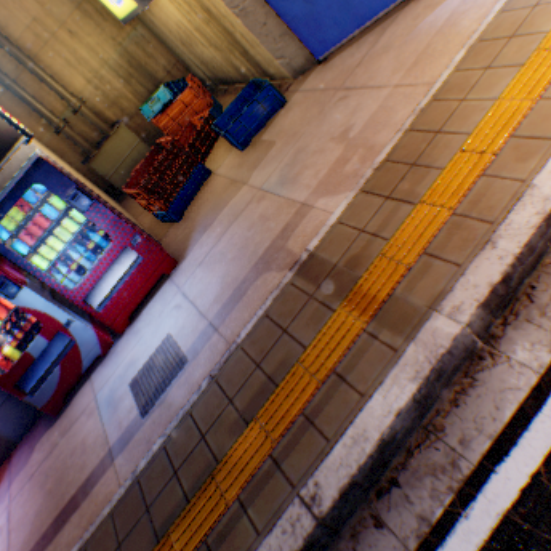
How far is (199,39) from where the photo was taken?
794 cm

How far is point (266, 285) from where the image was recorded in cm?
473

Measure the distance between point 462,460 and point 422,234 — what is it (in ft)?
4.90

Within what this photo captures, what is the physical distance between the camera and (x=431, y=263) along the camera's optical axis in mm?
3608

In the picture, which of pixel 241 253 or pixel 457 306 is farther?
pixel 241 253

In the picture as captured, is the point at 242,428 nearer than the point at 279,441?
No

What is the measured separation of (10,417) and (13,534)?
1471mm

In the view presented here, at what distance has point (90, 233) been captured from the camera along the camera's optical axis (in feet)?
18.9

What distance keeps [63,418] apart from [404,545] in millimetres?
4361

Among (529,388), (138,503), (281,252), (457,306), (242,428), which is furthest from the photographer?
(281,252)

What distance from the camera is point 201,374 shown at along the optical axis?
465 centimetres

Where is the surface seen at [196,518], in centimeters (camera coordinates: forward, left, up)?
(373, 58, -165)

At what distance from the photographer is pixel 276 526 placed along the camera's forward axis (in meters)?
3.28

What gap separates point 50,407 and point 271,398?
3439 mm

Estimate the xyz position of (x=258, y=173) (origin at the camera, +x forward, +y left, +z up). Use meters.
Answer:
(6.18, 0.23, 1.26)

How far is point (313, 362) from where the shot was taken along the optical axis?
381 centimetres

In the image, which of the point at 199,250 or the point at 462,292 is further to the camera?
the point at 199,250

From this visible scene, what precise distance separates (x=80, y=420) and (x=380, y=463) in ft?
12.2

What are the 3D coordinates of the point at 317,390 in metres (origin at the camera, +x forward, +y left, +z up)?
(3.65, -0.25, -0.75)

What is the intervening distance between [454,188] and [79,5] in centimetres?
796

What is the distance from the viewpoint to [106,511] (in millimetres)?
4434

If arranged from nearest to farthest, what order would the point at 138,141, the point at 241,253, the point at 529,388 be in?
the point at 529,388, the point at 241,253, the point at 138,141

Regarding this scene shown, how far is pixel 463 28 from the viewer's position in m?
4.96
